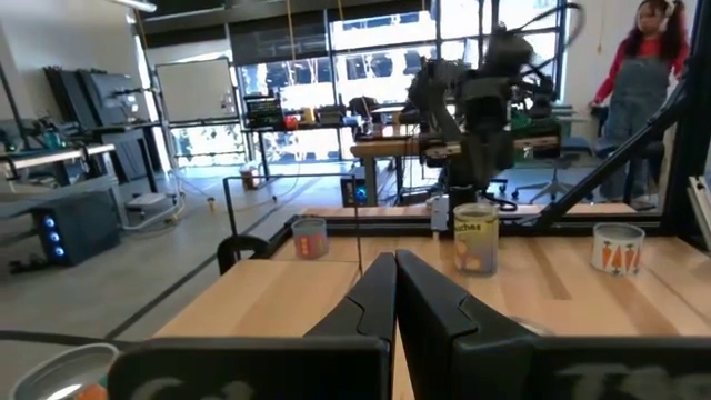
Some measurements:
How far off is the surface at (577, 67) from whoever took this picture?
3.45 meters
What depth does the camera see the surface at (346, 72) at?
4.10 meters
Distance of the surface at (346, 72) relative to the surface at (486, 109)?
3.87 meters
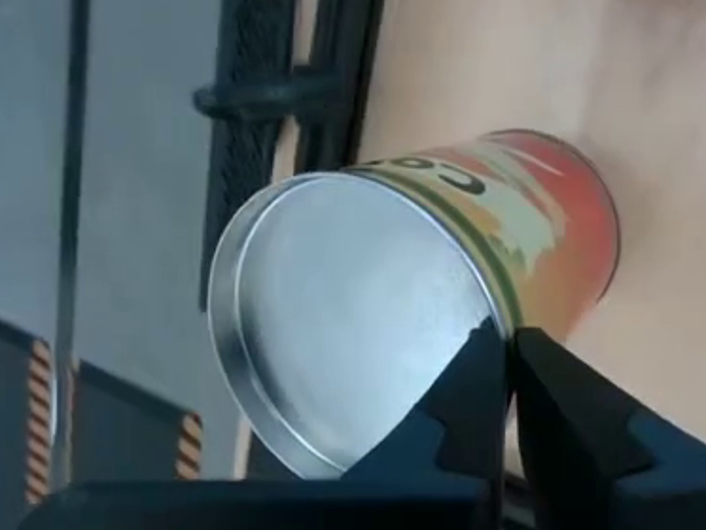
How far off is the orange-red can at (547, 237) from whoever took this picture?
0.14 meters
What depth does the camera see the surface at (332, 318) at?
0.13 meters
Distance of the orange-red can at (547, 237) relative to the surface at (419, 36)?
0.14 meters
